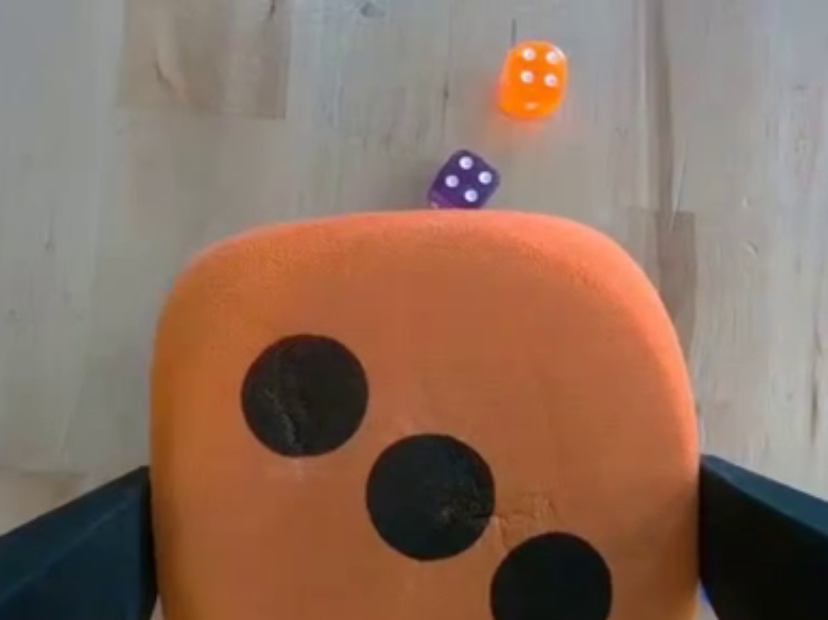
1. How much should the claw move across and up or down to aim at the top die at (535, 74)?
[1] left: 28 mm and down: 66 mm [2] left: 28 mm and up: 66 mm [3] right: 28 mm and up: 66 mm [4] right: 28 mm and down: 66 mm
3
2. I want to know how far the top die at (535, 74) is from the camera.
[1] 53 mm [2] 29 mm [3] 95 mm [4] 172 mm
4
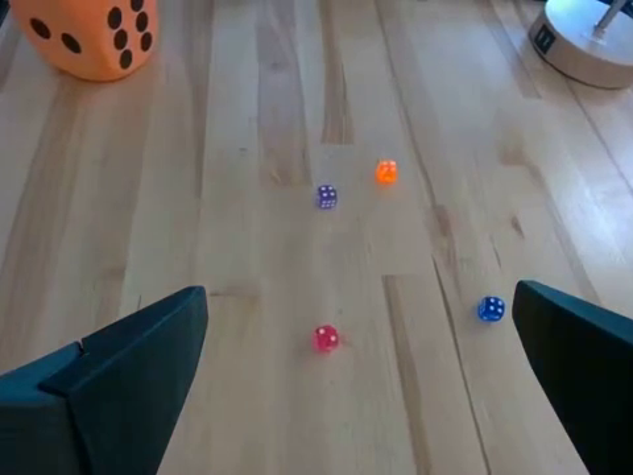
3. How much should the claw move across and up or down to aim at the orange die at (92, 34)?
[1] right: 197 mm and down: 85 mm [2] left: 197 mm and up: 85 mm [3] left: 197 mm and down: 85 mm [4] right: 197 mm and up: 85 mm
2
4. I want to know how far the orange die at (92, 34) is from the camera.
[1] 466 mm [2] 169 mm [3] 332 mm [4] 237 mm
3
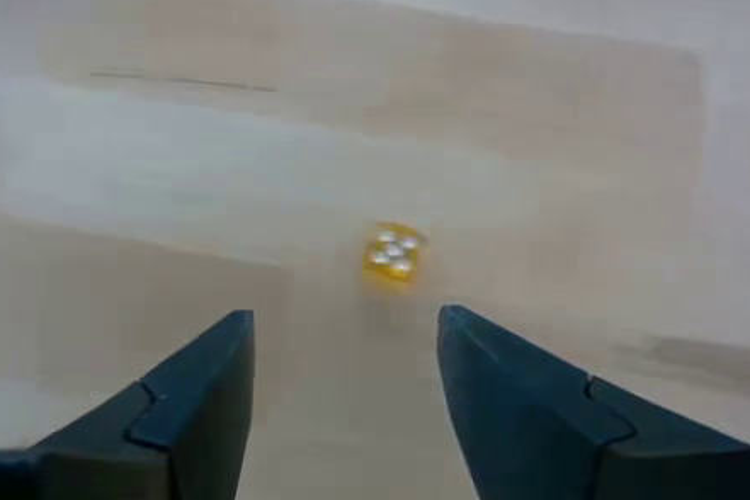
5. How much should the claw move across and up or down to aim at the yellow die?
Right: 15 mm and up: 2 mm.
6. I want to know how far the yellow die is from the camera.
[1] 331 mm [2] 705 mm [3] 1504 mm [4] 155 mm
4
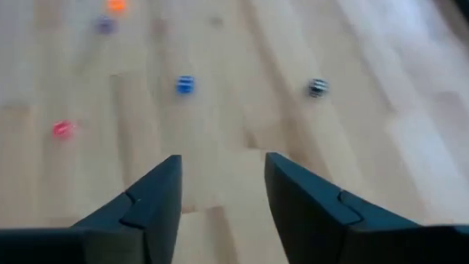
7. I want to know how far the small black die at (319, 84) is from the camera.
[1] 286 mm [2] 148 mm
1
